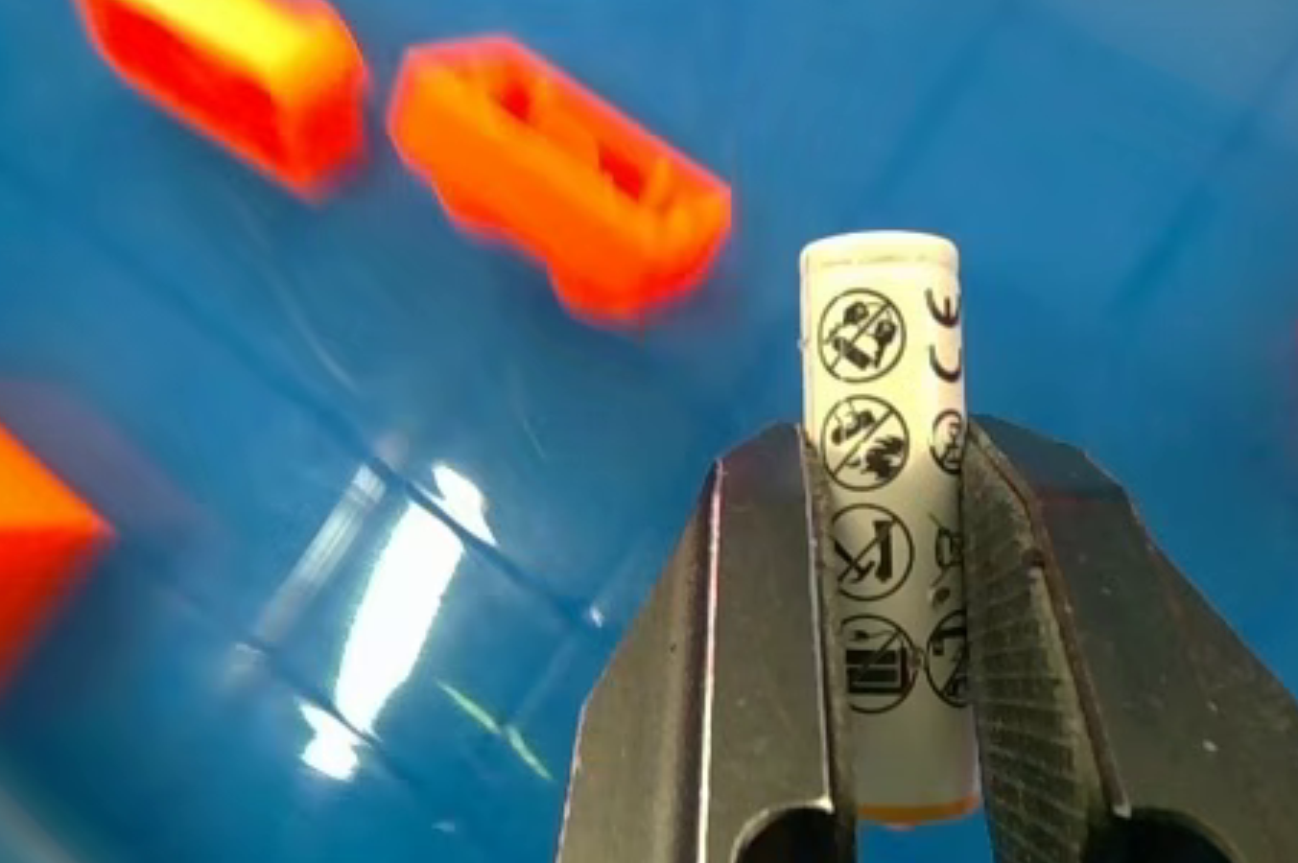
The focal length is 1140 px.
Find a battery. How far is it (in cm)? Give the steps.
Location: (887, 510)
Opposite edges: (878, 233), (899, 820)
Size in the image = √((899 - 878)² + (820 - 233)²) = 587 px
Actual size ≈ 5.1 cm
Distance from the camera = focal length · actual size / size in the image = 1140 · 5.1 / 587 = 9.9 cm
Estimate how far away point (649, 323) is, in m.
0.158
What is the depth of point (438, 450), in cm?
15.7
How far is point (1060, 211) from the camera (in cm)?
15.6
